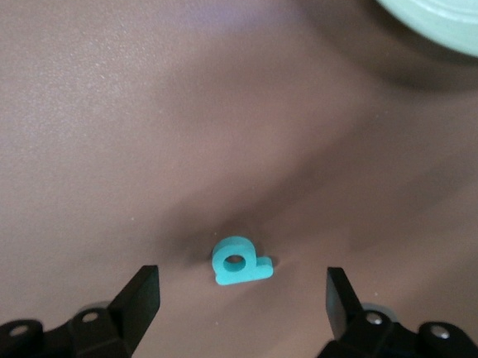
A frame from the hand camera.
For the next grasp on the plate at (469, 6), shift left or shift right? -> right
In the picture from the camera on the wrist, what's the up/down difference between the plate at (469, 6) and the gripper's direction line? I need it in cm. -> up 13
Along the viewing direction, how far away is the plate at (469, 6)? I need it in cm. Number only. -> 14
